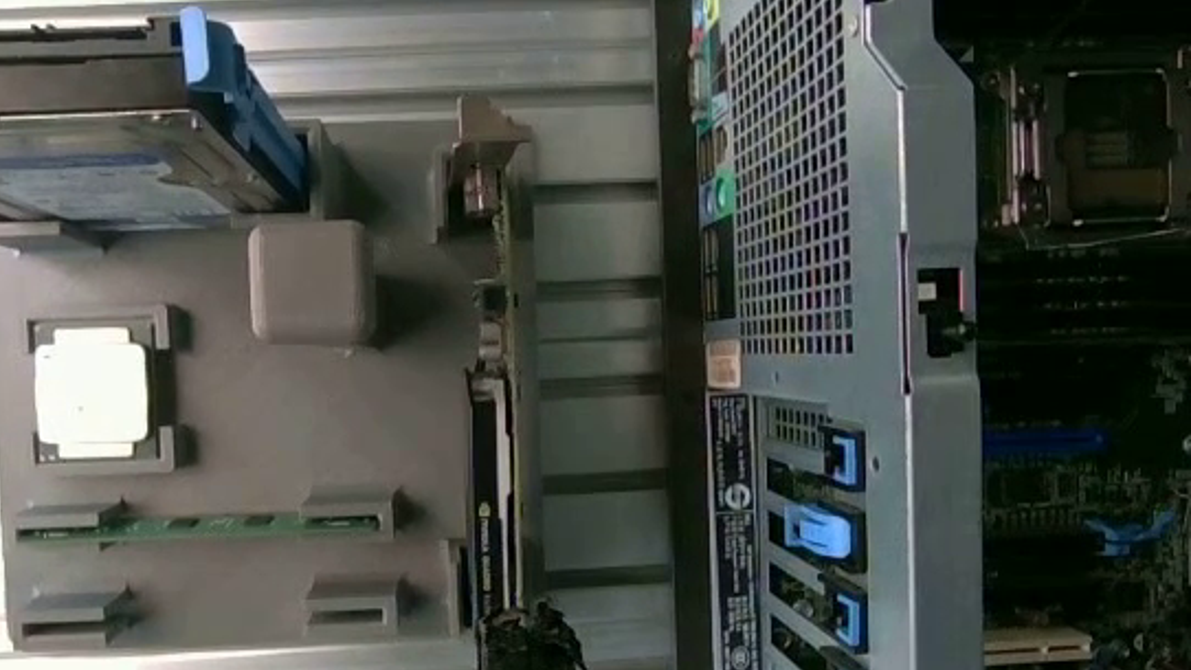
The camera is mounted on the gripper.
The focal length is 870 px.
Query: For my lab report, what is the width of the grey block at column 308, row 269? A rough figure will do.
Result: 3 cm
